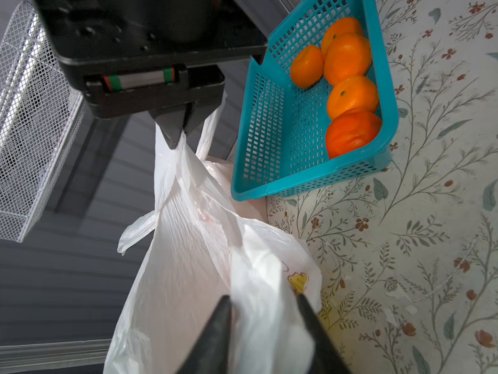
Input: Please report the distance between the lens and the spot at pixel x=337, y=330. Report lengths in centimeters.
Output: It's 26.4 centimeters away.
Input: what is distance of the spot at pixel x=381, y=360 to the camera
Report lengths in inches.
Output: Estimated at 8.7 inches.
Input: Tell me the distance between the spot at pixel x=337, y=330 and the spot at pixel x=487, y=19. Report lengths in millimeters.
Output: approx 402 millimeters
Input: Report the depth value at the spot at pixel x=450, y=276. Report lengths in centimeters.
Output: The depth is 19.8 centimeters.
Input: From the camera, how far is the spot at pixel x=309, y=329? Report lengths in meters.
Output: Roughly 0.064 meters.
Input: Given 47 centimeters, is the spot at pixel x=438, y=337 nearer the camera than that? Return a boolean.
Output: true
